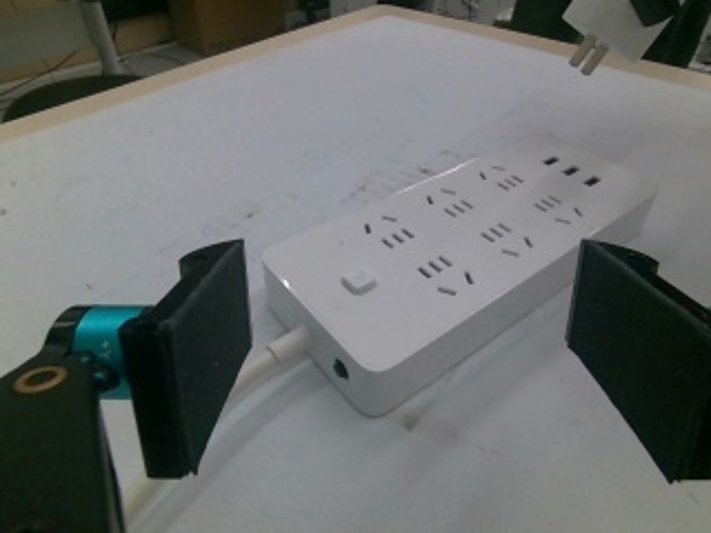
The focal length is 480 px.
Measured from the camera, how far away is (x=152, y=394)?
0.073 metres

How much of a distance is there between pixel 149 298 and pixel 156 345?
0.184m

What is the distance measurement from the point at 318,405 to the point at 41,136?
0.324 meters

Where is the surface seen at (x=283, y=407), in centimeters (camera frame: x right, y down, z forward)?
(-2.9, 5.7, 19.5)

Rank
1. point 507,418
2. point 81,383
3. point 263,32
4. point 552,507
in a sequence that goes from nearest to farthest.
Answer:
point 81,383, point 552,507, point 507,418, point 263,32

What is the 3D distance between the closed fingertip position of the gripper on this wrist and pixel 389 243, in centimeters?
11.7

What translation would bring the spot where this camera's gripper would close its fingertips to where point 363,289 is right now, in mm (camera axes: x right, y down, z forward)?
(-9, 8, 91)

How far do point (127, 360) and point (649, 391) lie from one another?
0.085 meters

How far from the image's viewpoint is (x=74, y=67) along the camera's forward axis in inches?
86.88

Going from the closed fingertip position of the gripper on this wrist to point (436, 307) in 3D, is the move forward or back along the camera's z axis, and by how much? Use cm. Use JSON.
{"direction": "forward", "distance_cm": 8.6}

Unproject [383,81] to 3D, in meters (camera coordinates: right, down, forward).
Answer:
(0.027, -0.178, 0.463)

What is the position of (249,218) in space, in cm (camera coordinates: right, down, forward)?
(-6.3, -2.9, 29.2)

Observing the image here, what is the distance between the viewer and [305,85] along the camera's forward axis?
45.0 centimetres

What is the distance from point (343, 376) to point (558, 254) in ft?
0.383

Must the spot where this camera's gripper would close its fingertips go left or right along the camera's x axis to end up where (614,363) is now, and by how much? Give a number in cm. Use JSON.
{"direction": "right", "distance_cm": 3.7}

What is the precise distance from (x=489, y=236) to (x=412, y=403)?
0.294 ft

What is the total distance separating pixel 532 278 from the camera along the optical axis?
0.215m

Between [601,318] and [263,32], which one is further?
[263,32]

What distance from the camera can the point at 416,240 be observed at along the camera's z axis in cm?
23.0

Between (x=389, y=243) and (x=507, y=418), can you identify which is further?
(x=389, y=243)

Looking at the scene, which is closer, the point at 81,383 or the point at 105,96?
the point at 81,383

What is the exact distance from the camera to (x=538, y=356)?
0.215m

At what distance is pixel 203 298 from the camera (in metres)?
0.085

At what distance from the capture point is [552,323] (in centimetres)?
23.1

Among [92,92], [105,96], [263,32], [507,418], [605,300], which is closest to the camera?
[605,300]

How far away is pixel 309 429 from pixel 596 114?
1.233 feet

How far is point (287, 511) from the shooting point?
0.165m
